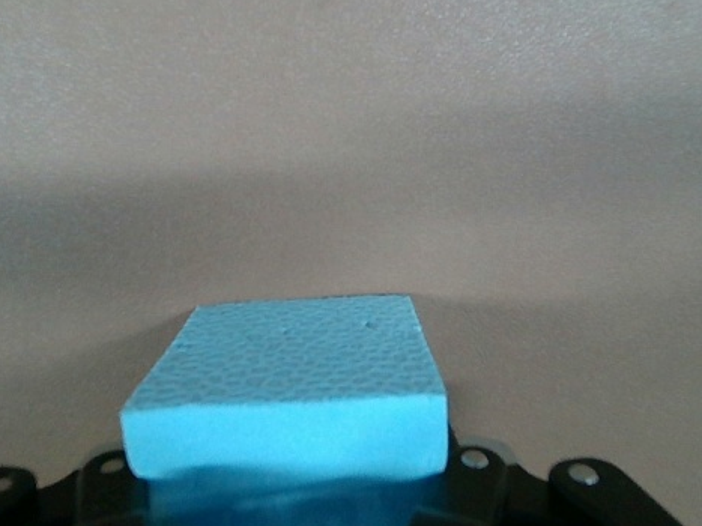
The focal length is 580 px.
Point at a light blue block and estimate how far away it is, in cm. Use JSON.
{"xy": [301, 389], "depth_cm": 10.5}
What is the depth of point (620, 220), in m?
0.16
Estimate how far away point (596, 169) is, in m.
0.16
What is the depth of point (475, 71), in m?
0.15
